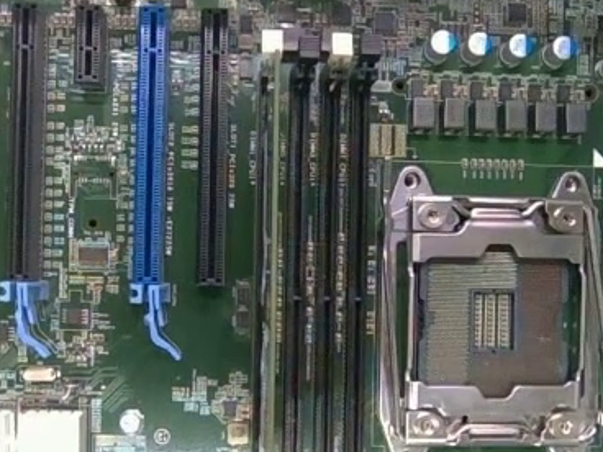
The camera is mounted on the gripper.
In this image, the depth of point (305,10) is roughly twenty-three centimetres.
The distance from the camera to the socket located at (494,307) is twenty-three centimetres.
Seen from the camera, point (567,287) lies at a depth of twenty-three centimetres.
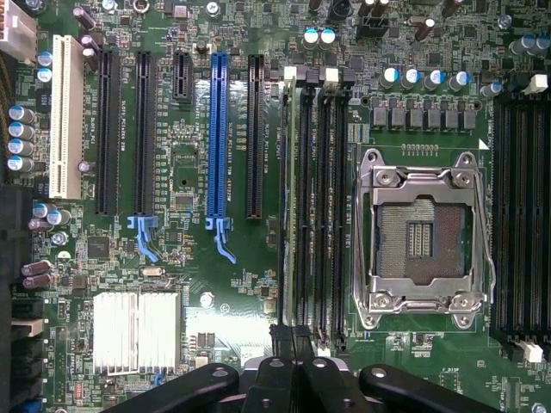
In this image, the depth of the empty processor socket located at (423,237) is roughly twenty centimetres.
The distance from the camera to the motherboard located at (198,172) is twenty centimetres.
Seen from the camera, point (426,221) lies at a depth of twenty centimetres.
